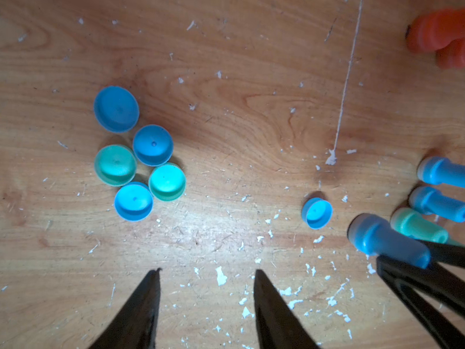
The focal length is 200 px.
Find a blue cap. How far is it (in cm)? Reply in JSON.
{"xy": [115, 107], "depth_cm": 12.4}
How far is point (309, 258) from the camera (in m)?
0.197
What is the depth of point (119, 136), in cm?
13.3
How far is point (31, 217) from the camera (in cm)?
13.5
